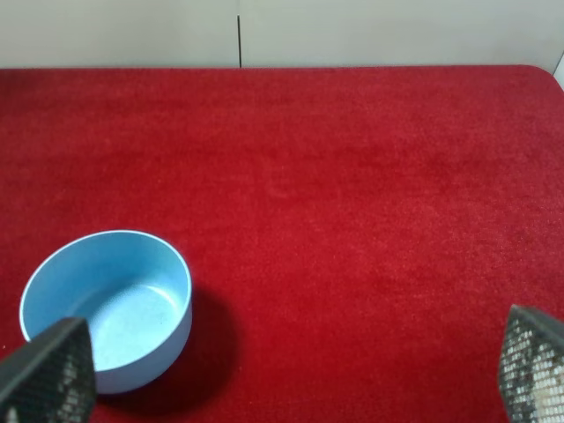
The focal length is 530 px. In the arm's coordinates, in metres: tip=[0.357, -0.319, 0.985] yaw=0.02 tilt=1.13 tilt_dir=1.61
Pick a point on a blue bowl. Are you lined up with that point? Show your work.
Blue bowl: at (107, 304)
Going straight down, the gripper lands: below the image
Offset right in the image ≈ -0.154 m
Offset up in the image ≈ 0.175 m
Image right, in the arm's axes = (cos(yaw), sin(yaw)) = (cos(0.02), sin(0.02)) = (1.000, 0.020)
Image up, in the arm's axes = (-sin(yaw), cos(yaw)) = (-0.020, 1.000)
Move = offset right × image right + offset up × image up = -0.154 × (1.000, 0.020) + 0.175 × (-0.020, 1.000) = (-0.158, 0.172) m
Target = tip + move = (0.357, -0.319) + (-0.158, 0.172) = (0.199, -0.147) m
Distance to move = √((-0.158)² + 0.172²) = 0.234 m
Lined up (within 0.02 m)? 0.234 ≥ 0.02, so no
